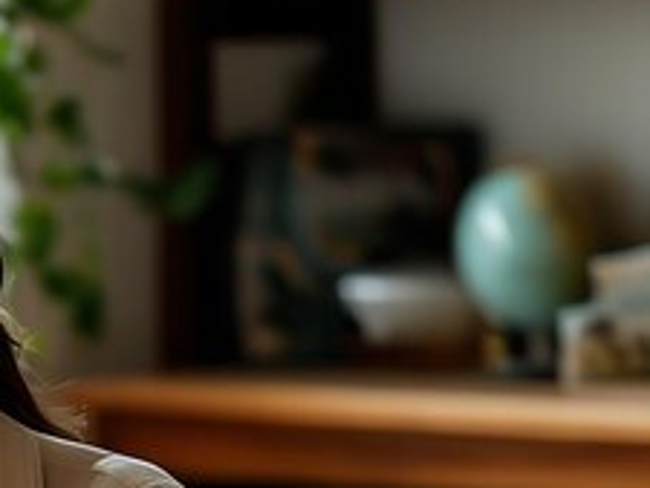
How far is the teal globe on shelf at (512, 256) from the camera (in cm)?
558.7
